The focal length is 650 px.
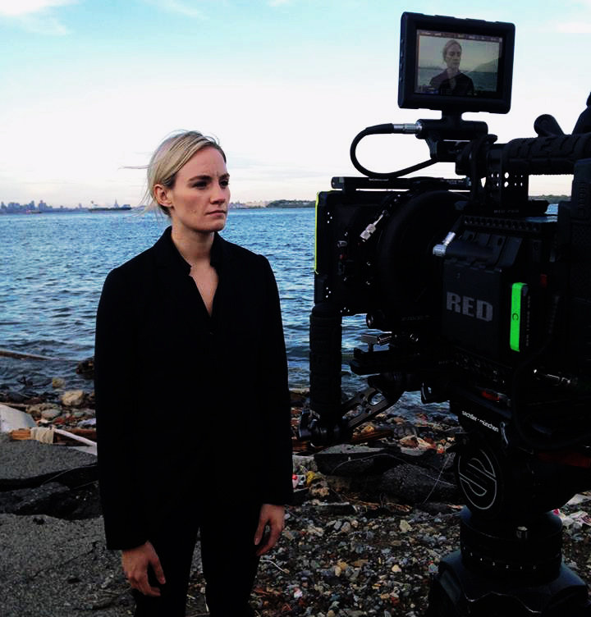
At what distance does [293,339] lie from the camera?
55.2 feet

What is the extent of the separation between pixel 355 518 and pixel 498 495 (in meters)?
2.21

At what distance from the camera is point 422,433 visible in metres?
8.29

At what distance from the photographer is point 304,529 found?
15.1 ft

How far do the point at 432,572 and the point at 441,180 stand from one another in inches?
92.3

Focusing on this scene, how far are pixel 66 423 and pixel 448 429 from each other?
5226 mm

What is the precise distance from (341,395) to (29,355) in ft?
44.1

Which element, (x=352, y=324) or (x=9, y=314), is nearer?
(x=352, y=324)

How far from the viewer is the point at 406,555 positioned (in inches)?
163

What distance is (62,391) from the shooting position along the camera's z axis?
11781 mm

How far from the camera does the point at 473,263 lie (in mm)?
2430

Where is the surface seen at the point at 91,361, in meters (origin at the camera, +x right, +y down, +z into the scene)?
(-4.28, 1.11, 13.72)

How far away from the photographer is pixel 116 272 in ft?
7.50

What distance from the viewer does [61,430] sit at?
7.96m

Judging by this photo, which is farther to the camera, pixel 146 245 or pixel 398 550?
pixel 146 245

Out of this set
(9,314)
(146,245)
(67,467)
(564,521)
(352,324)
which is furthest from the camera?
(146,245)

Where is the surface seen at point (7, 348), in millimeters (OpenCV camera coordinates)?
(-7197, 996, 16359)

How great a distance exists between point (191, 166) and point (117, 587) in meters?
2.68

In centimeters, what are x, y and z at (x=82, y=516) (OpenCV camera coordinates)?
(-159, 155, 488)

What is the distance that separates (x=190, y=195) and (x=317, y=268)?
1007 millimetres

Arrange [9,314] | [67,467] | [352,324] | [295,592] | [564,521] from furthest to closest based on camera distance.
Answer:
[9,314], [352,324], [67,467], [564,521], [295,592]

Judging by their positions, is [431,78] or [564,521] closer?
[431,78]

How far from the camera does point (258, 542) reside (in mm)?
2559
